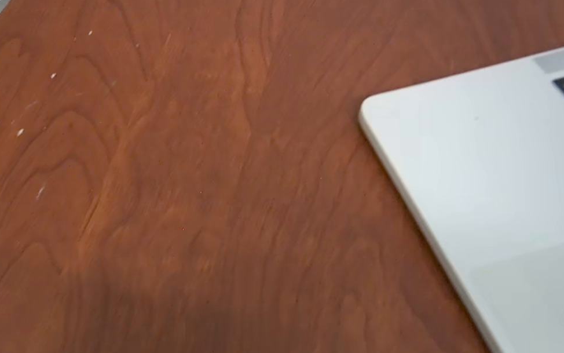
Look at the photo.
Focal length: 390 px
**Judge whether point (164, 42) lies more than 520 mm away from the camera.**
No

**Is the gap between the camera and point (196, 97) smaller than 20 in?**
Yes

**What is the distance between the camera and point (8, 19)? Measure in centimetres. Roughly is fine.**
23 cm

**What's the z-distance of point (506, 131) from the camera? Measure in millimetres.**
220 mm

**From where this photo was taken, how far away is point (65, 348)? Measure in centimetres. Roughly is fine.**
14 cm

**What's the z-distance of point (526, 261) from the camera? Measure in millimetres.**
186 mm

